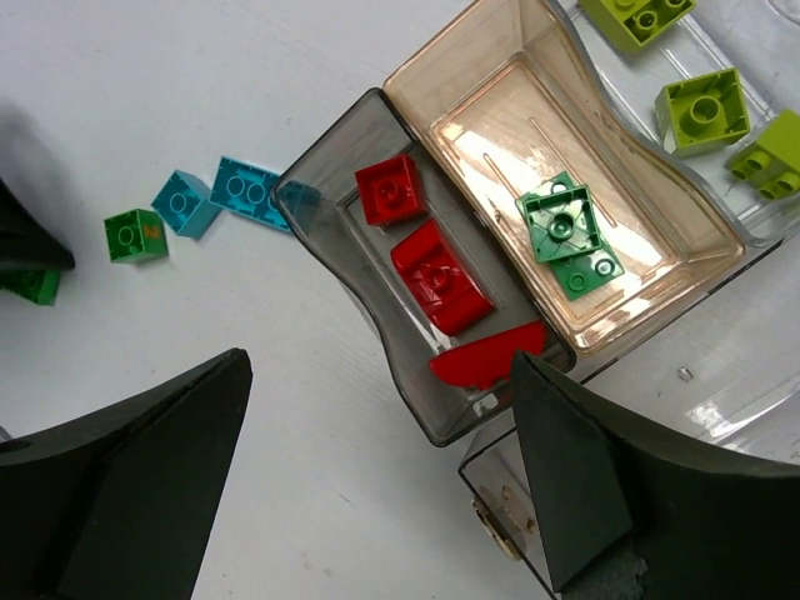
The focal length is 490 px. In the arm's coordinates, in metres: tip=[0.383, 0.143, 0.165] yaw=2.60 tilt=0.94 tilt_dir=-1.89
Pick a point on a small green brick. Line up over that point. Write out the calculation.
Small green brick: at (701, 111)
Going straight down, the gripper lands at: (459, 341)
Error right in the picture ~ 0.123 m
Error up in the picture ~ 0.116 m
Picture right, in the arm's axes = (cos(yaw), sin(yaw)) = (cos(2.60), sin(2.60)) = (-0.857, 0.516)
Picture up, in the arm's axes = (-sin(yaw), cos(yaw)) = (-0.516, -0.857)
Move = error right * picture right + error up * picture up = 0.123 * (-0.857, 0.516) + 0.116 * (-0.516, -0.857) = (-0.165, -0.036) m
New position = tip + move = (0.383, 0.143) + (-0.165, -0.036) = (0.218, 0.107) m
Distance to move = sqrt((-0.165)**2 + (-0.036)**2) = 0.169 m
Lined up already (within 0.02 m)? 0.169 >= 0.02, so no
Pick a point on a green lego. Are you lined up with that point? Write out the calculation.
Green lego: at (134, 231)
Going straight down, the gripper lands at: (459, 341)
Error right in the picture ~ -0.225 m
Error up in the picture ~ 0.072 m
Picture right, in the arm's axes = (cos(yaw), sin(yaw)) = (cos(2.60), sin(2.60)) = (-0.857, 0.516)
Picture up, in the arm's axes = (-sin(yaw), cos(yaw)) = (-0.516, -0.857)
Move = error right * picture right + error up * picture up = -0.225 * (-0.857, 0.516) + 0.072 * (-0.516, -0.857) = (0.156, -0.178) m
New position = tip + move = (0.383, 0.143) + (0.156, -0.178) = (0.539, -0.035) m
Distance to move = sqrt(0.156**2 + (-0.178)**2) = 0.237 m
Lined up (within 0.02 m)? 0.237 >= 0.02, so no
